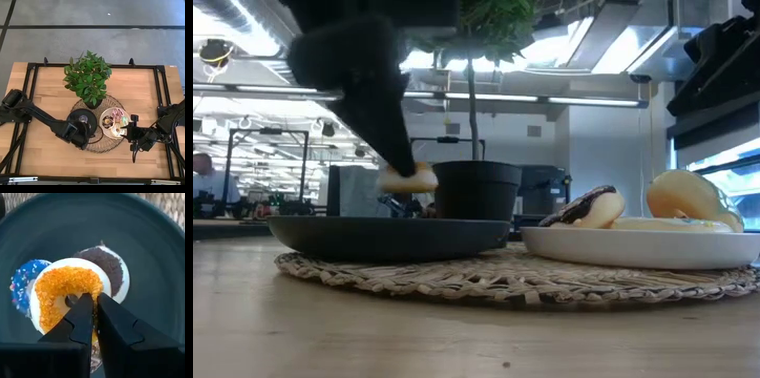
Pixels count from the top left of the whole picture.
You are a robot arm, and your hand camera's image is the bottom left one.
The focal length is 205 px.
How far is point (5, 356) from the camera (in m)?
0.034
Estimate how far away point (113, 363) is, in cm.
7.3
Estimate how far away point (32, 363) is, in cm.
3.5
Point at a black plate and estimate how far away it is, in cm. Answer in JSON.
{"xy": [168, 297], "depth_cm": 14.3}
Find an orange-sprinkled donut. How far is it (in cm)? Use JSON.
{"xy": [66, 292], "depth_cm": 11.1}
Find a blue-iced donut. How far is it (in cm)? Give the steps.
Location: (22, 283)
Endpoints: (16, 309), (35, 259)
Size in pixels = √((35 - 16)² + (309 - 259)²) = 53 px
Physical size ≈ 4.4 cm
Depth = focal length · physical size / size in pixels = 205 · 4.4 / 53 = 17.0 cm
